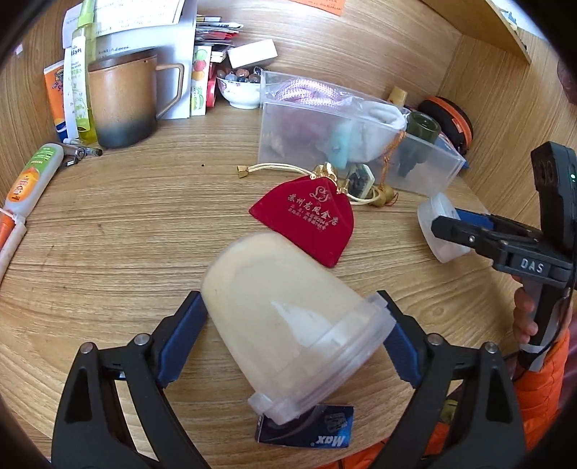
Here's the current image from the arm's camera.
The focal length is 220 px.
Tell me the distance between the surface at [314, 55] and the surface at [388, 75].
Straight line: 0.180 m.
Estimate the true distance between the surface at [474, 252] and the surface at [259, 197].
roughly 0.276 m
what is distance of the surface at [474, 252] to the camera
I'd estimate 0.215 m.
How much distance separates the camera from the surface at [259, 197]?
It's 0.187 m away.
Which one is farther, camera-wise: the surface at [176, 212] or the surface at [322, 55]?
The surface at [322, 55] is further.
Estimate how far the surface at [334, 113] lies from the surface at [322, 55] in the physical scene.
They're about 0.287 m apart.
